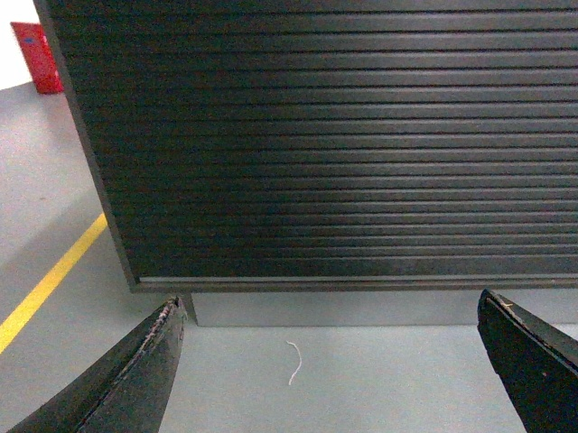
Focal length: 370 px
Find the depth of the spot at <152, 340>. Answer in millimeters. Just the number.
82
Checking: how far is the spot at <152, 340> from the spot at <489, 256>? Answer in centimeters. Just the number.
69.1
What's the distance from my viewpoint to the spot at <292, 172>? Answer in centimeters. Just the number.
57.7
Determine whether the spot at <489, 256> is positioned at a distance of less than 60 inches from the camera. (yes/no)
yes
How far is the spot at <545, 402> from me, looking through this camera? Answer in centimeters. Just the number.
7.6
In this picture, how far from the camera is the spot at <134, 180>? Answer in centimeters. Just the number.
58.7
